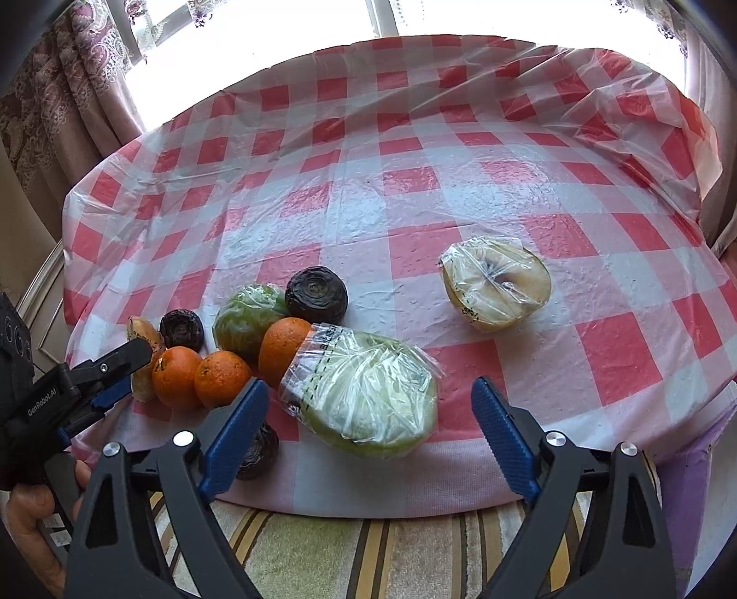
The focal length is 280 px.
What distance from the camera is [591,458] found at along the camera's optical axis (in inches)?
2.12

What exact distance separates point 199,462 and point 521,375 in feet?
0.496

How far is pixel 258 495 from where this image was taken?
12.3cm

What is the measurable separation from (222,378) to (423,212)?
0.203 m

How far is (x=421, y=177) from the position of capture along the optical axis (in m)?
0.276

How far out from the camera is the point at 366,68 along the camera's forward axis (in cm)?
39.7

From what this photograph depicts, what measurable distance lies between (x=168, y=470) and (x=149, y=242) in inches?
17.93

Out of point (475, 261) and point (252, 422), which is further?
point (475, 261)

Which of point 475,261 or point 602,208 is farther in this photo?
point 602,208

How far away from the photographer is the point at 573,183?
0.231 metres

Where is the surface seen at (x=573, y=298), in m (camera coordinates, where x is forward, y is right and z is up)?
(0.154, 0.136, 0.004)

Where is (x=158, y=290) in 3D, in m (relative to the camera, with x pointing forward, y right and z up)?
(0.263, -0.247, 0.017)

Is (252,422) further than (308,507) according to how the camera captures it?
No

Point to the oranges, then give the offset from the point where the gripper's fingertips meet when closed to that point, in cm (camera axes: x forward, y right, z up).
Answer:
(198, 376), offset (1.0, -10.1, -0.5)

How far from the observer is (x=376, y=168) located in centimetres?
30.7

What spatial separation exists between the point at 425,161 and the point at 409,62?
299 mm

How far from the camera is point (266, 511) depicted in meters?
0.119

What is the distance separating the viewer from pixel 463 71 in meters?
0.365
